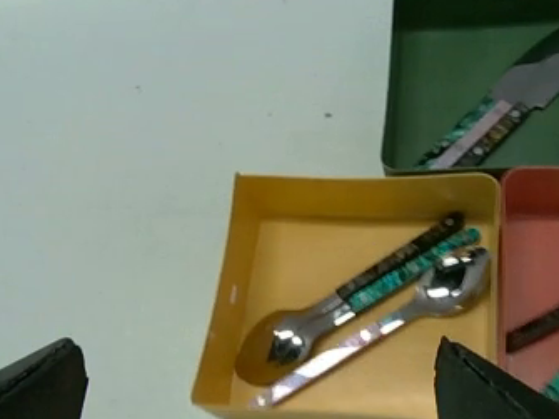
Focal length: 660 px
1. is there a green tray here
yes
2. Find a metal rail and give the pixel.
not in the image
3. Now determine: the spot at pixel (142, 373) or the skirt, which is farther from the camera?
not in frame
